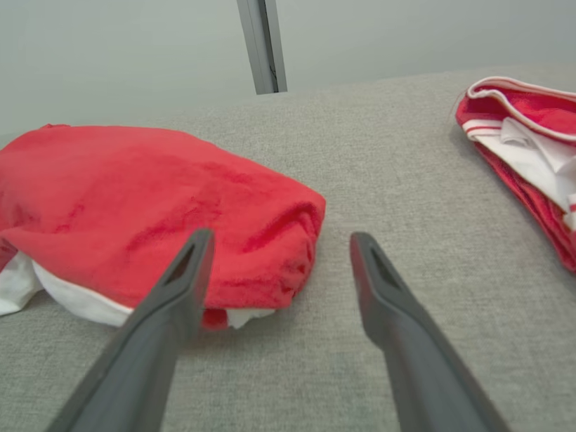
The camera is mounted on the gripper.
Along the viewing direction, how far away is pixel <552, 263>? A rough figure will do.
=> Around 16 centimetres.
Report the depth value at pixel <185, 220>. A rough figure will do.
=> Around 15 centimetres.
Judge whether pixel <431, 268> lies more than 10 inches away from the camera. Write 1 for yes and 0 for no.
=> 0
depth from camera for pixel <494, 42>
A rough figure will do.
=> Around 59 centimetres.
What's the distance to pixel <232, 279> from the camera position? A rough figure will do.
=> Around 13 centimetres.
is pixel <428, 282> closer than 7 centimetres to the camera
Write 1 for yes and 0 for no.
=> 0
